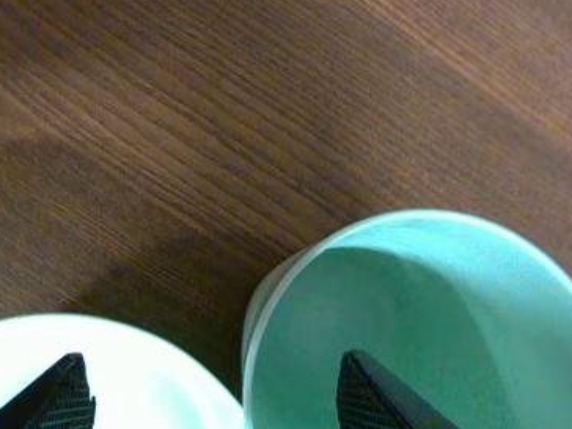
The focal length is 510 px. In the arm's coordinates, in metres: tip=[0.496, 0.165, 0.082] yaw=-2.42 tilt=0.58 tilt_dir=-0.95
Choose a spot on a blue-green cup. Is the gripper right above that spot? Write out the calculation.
Blue-green cup: pixel (392, 275)
Going straight down, the gripper lands at: (201, 322)
Error right in the picture ≈ 0.065 m
Error up in the picture ≈ 0.018 m
Picture right, in the arm's axes = (cos(yaw), sin(yaw)) = (cos(-2.42), sin(-2.42)) = (-0.751, -0.661)
Picture up, in the arm's axes = (-sin(yaw), cos(yaw)) = (0.661, -0.751)
Move = error right × picture right + error up × picture up = 0.065 × (-0.751, -0.661) + 0.018 × (0.661, -0.751) = (-0.037, -0.056) m
New position = tip + move = (0.496, 0.165) + (-0.037, -0.056) = (0.459, 0.109) m
Length of the move = √((-0.037)² + (-0.056)²) = 0.067 m
Lined up (within 0.02 m)? 0.067 ≥ 0.02, so no
